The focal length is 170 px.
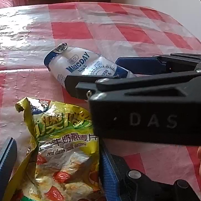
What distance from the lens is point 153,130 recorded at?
7.2 cm

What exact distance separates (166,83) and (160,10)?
1.04 metres

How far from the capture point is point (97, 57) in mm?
169

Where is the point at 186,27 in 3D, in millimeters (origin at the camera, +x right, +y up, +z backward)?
(479, 365, -758)

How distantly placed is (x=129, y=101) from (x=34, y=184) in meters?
0.07

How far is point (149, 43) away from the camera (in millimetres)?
266

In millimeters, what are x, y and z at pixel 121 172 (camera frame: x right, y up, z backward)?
(12, -36, -82)

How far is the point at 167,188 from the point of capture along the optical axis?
0.243ft

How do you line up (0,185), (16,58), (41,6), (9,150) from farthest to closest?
(41,6) → (16,58) → (9,150) → (0,185)

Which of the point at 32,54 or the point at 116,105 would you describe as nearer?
the point at 116,105

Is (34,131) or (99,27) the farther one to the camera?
(99,27)

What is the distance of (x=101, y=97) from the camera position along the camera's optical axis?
78 mm

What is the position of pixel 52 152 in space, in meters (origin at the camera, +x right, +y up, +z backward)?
(-0.026, -0.029, -0.090)

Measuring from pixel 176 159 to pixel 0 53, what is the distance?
22.3cm

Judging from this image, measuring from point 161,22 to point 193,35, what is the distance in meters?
0.10

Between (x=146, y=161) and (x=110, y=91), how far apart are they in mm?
80

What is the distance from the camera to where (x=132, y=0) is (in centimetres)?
112.7

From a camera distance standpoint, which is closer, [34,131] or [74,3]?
[34,131]

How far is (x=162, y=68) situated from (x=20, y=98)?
13.8cm

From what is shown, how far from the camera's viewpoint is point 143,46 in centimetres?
25.3

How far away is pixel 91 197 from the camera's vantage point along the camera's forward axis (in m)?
0.08

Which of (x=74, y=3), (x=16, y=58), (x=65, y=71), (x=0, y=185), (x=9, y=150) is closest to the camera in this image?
(x=0, y=185)

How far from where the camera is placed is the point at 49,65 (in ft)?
0.51
